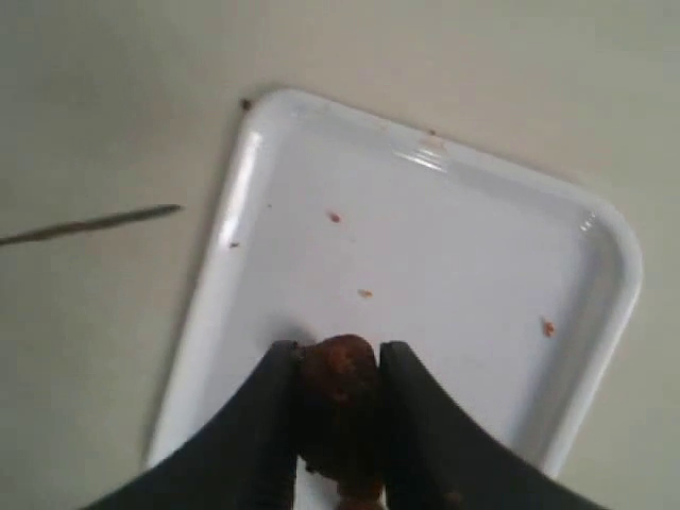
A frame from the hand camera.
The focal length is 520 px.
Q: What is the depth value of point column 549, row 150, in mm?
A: 215
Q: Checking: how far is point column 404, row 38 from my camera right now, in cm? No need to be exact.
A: 24
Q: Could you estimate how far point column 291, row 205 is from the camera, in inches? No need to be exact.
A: 11
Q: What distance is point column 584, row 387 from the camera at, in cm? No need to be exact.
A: 21
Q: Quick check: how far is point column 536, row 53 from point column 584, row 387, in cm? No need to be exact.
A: 14
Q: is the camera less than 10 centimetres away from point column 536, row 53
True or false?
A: False
